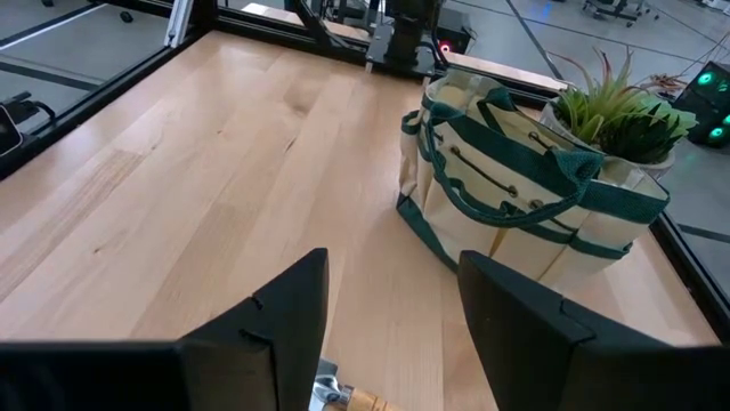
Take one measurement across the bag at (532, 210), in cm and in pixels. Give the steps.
True size ≈ 20.3 cm
Endpoints: (403, 132), (615, 261)
Size in pixels = sqrt((615 - 403)^2 + (261 - 132)^2) = 248 px
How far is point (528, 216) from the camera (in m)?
0.260
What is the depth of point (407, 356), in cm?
29.2
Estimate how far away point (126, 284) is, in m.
0.288
